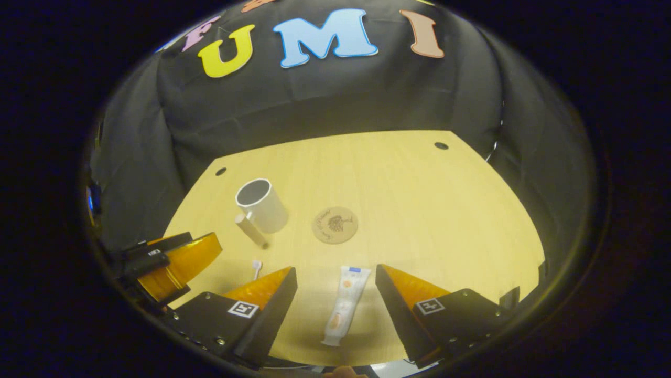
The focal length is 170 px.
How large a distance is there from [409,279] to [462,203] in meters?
0.331

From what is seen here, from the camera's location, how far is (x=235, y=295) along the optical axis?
78 millimetres

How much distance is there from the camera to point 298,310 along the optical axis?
21.8 cm

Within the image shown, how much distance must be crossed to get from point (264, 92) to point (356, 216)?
62.5cm

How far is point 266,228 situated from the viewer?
331mm

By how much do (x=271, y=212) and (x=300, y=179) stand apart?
192 mm

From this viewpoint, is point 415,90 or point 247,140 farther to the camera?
point 247,140

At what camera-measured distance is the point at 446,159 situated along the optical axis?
44.2 cm

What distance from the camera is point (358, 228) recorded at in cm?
33.4

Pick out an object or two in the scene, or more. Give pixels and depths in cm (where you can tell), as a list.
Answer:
- cup (260, 205): 28.0 cm
- toothpaste tube (346, 304)
- coaster (335, 224): 34.4 cm

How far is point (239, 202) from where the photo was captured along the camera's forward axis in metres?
0.288

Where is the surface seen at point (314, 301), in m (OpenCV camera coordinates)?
(-0.038, 0.207, 0.230)

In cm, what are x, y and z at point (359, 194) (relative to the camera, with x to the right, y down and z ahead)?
(5.6, 0.2, 40.5)

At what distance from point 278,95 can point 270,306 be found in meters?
0.704

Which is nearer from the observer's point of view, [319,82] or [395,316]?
[395,316]

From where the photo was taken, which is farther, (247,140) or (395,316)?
(247,140)

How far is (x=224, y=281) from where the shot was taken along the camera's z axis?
25.7 cm

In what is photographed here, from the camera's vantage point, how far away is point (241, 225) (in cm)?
24.1
